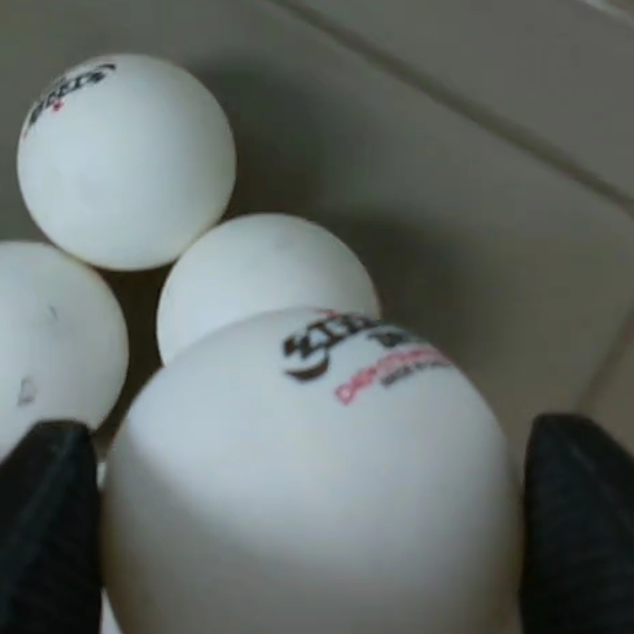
Can I get the width of the white ball located at (x=126, y=140) (centimetres)? Answer in JSON.
Answer:
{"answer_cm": 3.7}
The white ball located at (x=126, y=140) is how far from the camera (centimetres)? Answer in JSON.
Answer:
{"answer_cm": 20.6}
